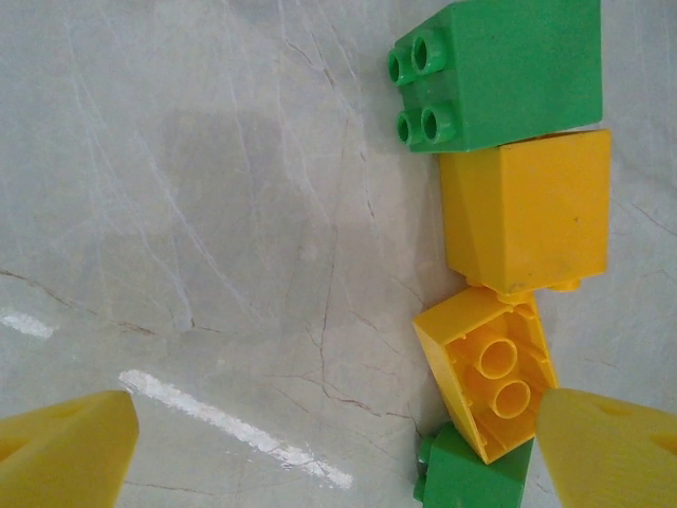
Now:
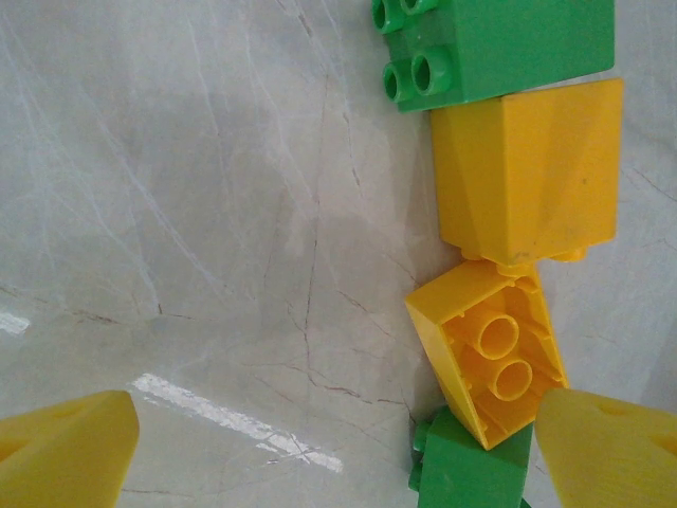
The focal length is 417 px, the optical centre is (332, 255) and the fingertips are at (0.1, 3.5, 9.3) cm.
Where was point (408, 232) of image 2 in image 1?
[417, 259]
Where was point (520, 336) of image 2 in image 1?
[519, 358]
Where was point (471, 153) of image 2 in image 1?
[473, 192]
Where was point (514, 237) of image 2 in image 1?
[511, 269]
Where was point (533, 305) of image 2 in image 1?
[532, 330]
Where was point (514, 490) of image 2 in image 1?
[513, 502]
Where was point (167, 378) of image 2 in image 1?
[196, 385]
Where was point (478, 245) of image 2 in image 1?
[480, 273]
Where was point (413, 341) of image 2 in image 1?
[420, 360]
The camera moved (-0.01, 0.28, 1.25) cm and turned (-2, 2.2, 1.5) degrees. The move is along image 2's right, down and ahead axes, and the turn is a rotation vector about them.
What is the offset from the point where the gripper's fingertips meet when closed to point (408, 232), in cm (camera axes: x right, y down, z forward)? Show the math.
In image 1: (417, 259)
Lens distortion: small, but the parallax is too slight for a reliable depth
Estimated depth ≈ 12.1 cm
Right of the camera = (x - centre x) × depth / focal length = (408 - 332) × 12.1 / 417 = 2.2 cm
Down from the camera = (y - centre y) × depth / focal length = (232 - 255) × 12.1 / 417 = -0.7 cm
From the fingertips = (right, down, depth) - fingertips = (2.2, -0.7, 12.1) - (0.1, 3.5, 9.3) = (2.1, -4.2, 2.8) cm
Would the fingertips close on that exact spot? no
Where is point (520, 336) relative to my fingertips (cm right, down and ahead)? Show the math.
In image 1: (519, 358)
Lens distortion: small
With the camera's turn undone = (519, 358) rotated by (2, -2.2, -1.5) degrees = (501, 337)
Shift in x = 501 - 520 = -19 px
Pixels from centre = 501 - 332 = 169 px
Depth = (focal length × move right - pixels from centre × move ahead) / shift = (417 × (-0.01) - 169 × 1.25) / (-19) = (-4.17 - 211.25) / (-19) = -215.42 / (-19) = 11.3 cm
Right of the camera = (x - centre x) × depth / focal length = (520 - 332) × 11.3 / 417 = 5.1 cm
Down from the camera = (y - centre y) × depth / focal length = (336 - 255) × 11.3 / 417 = 2.2 cm
From the fingertips = (right, down, depth) - fingertips = (5.1, 2.2, 11.3) - (0.1, 3.5, 9.3) = (5.0, -1.3, 2.0) cm
Would the fingertips close on that exact spot? no
